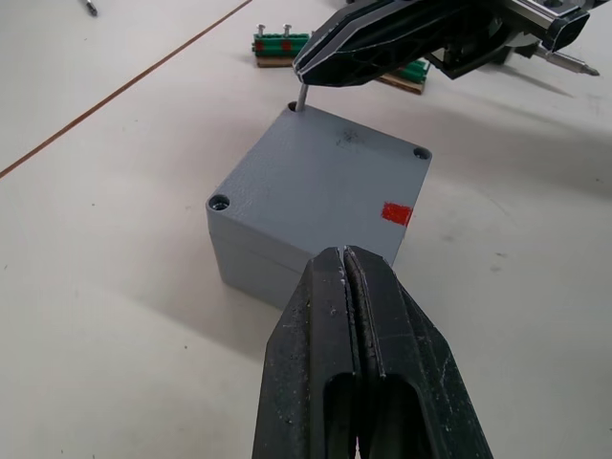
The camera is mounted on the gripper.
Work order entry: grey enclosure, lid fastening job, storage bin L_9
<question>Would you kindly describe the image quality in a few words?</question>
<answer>Slightly soft and grainy</answer>
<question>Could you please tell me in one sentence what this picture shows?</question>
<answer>A grey box with a red mark on its lid sits on a pale work surface, with black gripper fingers in the foreground and another gripper reaching over one of the box's corners.</answer>
<question>I need the width of the lid at column 325, row 183. Round it.</question>
<answer>3 inches</answer>
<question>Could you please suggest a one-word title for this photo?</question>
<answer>Robotics</answer>
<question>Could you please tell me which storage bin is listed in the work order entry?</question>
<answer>L_9</answer>
